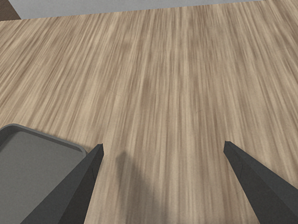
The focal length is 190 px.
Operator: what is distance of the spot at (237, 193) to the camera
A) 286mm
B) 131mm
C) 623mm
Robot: B) 131mm
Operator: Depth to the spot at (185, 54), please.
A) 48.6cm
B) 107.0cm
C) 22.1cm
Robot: C) 22.1cm
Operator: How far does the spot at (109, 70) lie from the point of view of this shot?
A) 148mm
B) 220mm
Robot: B) 220mm
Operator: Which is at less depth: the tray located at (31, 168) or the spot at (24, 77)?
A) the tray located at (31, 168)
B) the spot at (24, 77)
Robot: A) the tray located at (31, 168)
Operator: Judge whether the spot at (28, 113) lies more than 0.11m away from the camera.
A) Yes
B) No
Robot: A) Yes
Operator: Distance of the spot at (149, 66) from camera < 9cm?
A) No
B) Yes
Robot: A) No
